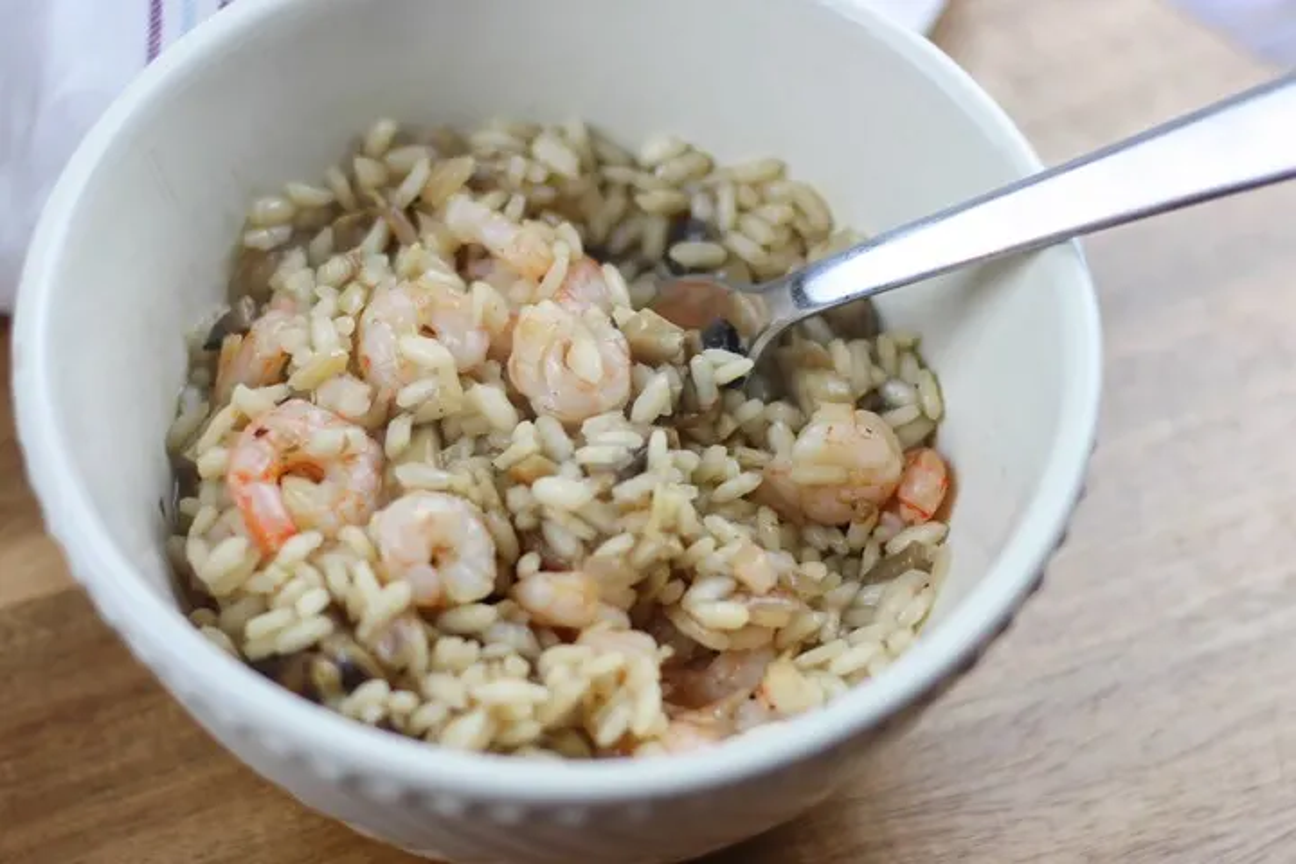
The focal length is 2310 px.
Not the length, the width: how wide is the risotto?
4.6 inches.
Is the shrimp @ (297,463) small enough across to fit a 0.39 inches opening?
Nope.
